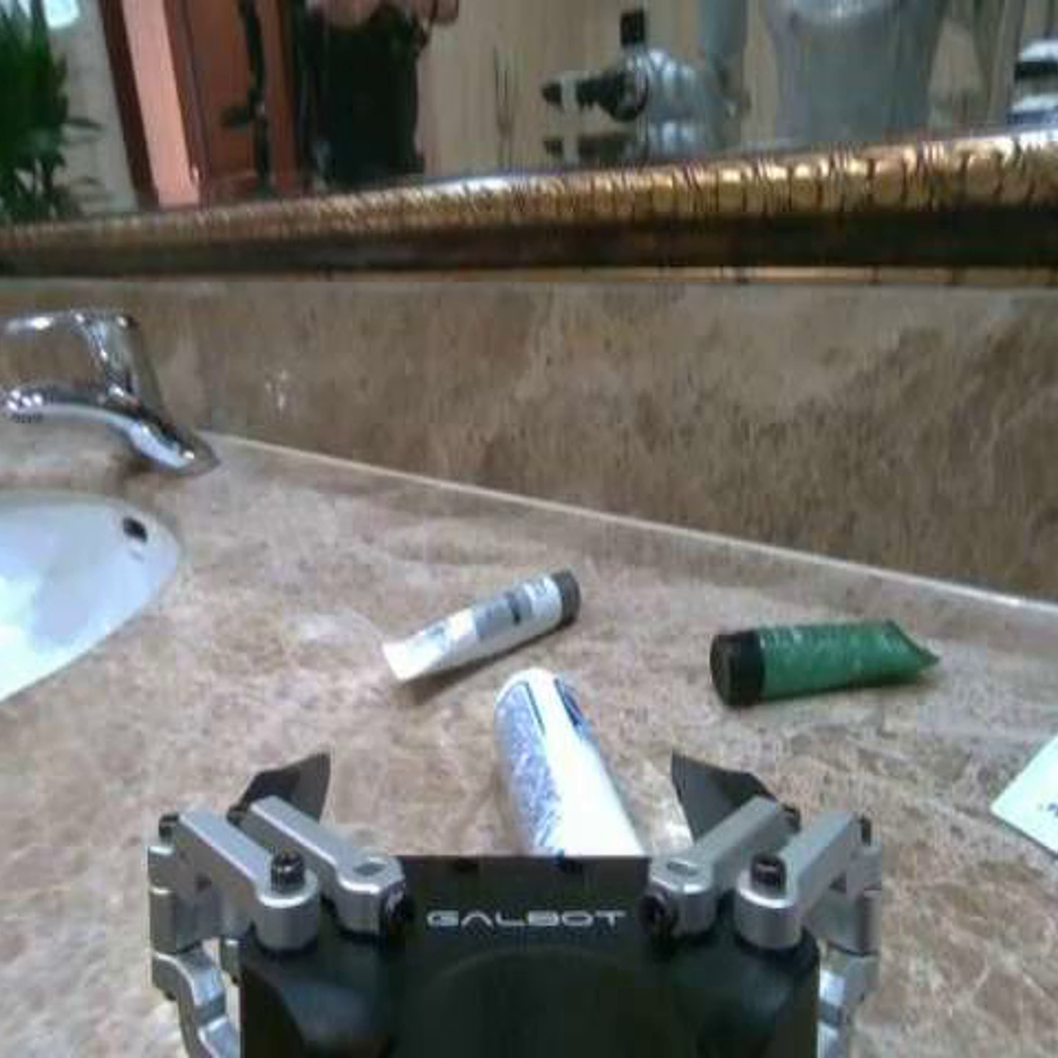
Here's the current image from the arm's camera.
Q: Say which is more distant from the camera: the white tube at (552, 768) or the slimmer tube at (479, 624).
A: The slimmer tube
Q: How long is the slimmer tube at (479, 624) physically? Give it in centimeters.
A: 11.2 centimetres
